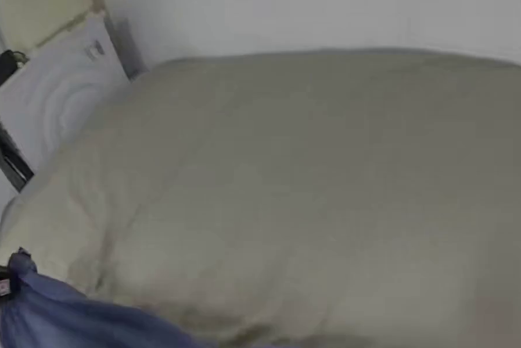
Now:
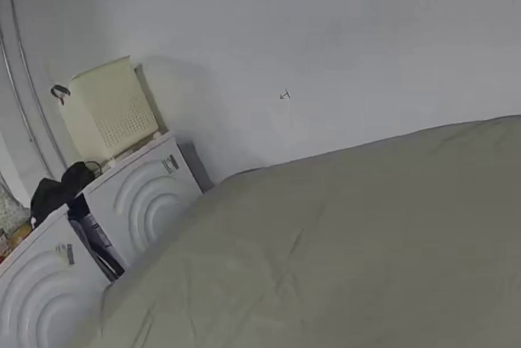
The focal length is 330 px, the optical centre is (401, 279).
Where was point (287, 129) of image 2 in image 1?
[223, 18]
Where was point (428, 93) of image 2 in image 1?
[395, 3]
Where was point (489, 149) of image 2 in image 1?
[429, 107]
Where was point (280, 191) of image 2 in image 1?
[175, 108]
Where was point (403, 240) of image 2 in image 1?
[228, 260]
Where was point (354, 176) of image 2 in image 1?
[249, 106]
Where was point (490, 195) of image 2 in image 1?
[377, 205]
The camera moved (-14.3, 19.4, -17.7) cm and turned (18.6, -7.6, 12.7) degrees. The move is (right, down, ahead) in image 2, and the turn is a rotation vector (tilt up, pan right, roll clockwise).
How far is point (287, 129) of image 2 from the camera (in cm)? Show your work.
Match in image 1: (223, 18)
Lens distortion: too large to triangulate
Depth ≈ 125.1 cm
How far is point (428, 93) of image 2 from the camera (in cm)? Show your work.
Match in image 1: (395, 3)
Lens distortion: too large to triangulate
Depth ≈ 105.2 cm
